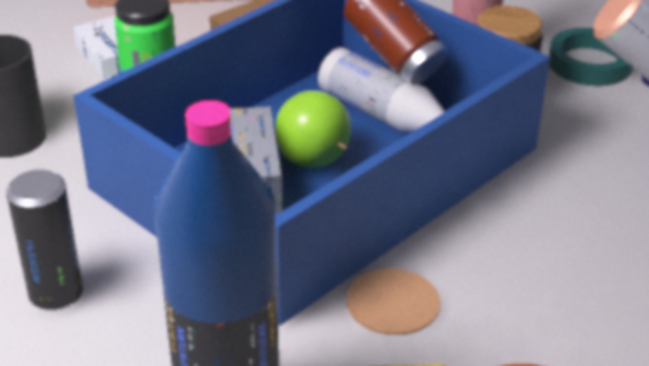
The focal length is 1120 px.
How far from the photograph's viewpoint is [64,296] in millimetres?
1043

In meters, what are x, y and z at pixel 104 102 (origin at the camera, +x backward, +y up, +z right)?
(-1.153, 0.084, -0.228)

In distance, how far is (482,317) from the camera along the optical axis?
1052 millimetres

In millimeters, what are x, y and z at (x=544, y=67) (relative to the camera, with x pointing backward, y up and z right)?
(-1199, 122, 233)

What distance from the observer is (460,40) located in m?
1.262

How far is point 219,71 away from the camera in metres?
1.262

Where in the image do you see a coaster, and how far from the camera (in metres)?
[393, 301], 1.062 metres

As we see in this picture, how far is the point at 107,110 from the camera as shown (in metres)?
1.111

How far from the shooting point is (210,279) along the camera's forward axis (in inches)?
31.36

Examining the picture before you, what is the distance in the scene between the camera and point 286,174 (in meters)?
1.224

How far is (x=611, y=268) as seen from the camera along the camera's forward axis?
1108 mm

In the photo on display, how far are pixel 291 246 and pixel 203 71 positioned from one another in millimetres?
323
